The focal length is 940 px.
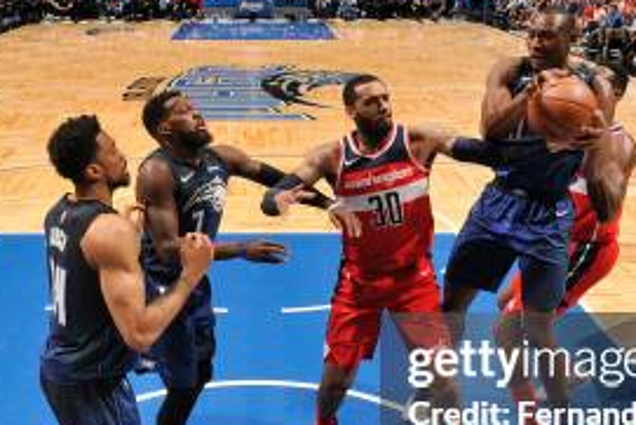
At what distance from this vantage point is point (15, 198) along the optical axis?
9408 mm

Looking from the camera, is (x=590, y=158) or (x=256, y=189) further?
(x=256, y=189)

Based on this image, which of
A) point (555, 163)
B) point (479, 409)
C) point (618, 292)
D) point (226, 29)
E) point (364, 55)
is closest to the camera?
point (555, 163)

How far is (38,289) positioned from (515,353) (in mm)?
3721

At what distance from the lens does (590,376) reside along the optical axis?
19.0ft

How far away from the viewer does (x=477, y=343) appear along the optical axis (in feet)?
17.3

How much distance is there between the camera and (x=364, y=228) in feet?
13.6

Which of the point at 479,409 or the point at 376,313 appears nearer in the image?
the point at 376,313

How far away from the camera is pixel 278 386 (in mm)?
5533

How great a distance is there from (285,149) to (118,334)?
852 centimetres

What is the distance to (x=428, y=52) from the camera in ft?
71.4

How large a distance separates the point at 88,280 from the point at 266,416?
7.88 ft

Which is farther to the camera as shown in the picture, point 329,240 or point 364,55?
point 364,55

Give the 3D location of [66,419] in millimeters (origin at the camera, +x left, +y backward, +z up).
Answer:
(859, -3167, -706)

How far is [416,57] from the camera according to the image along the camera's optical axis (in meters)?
20.8

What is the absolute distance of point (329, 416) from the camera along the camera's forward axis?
15.0 feet

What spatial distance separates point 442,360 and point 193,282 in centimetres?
163

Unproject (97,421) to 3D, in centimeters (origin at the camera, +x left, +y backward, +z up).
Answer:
(74, -312, -70)

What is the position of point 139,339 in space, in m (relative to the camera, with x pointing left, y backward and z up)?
(0.56, -2.90, -0.39)

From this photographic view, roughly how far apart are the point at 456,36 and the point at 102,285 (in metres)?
24.0

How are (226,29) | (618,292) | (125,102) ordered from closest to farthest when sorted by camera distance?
1. (618,292)
2. (125,102)
3. (226,29)

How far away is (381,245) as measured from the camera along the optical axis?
4.17m

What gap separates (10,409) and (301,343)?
1.89 metres
